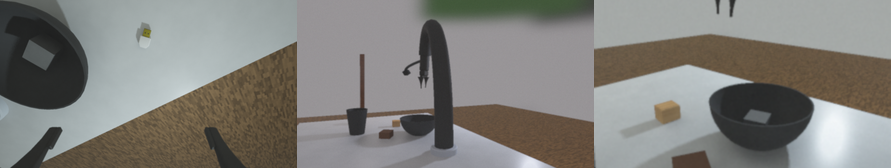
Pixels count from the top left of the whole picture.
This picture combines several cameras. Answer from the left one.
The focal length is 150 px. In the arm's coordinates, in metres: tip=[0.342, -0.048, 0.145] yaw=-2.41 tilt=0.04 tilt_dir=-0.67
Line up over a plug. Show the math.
Plug: at (145, 39)
Going straight down, the gripper lands at: (142, 39)
Offset right in the image ≈ 0.003 m
Offset up in the image ≈ 0.002 m
Image right, in the arm's axes = (cos(yaw), sin(yaw)) = (cos(-2.41), sin(-2.41)) = (-0.744, -0.668)
Image up, in the arm's axes = (-sin(yaw), cos(yaw)) = (0.668, -0.744)
Move = offset right × image right + offset up × image up = 0.003 × (-0.744, -0.668) + 0.002 × (0.668, -0.744) = (-0.001, -0.003) m
Target = tip + move = (0.342, -0.048) + (-0.001, -0.003) = (0.341, -0.051) m
Distance to move = √((-0.001)² + (-0.003)²) = 0.003 m
Lined up before moving (within 0.02 m)? 0.003 < 0.02, so yes
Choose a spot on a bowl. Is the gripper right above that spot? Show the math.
Bowl: at (30, 77)
Going straight down, the gripper lands at: (142, 39)
Offset right in the image ≈ -0.205 m
Offset up in the image ≈ -0.064 m
Image right, in the arm's axes = (cos(yaw), sin(yaw)) = (cos(-2.41), sin(-2.41)) = (-0.744, -0.668)
Image up, in the arm's axes = (-sin(yaw), cos(yaw)) = (0.668, -0.744)
Move = offset right × image right + offset up × image up = -0.205 × (-0.744, -0.668) + (-0.064) × (0.668, -0.744) = (0.110, 0.185) m
Target = tip + move = (0.342, -0.048) + (0.110, 0.185) = (0.452, 0.137) m
Distance to move = √(0.110² + 0.185²) = 0.215 m
Lined up (within 0.02 m)? 0.215 ≥ 0.02, so no
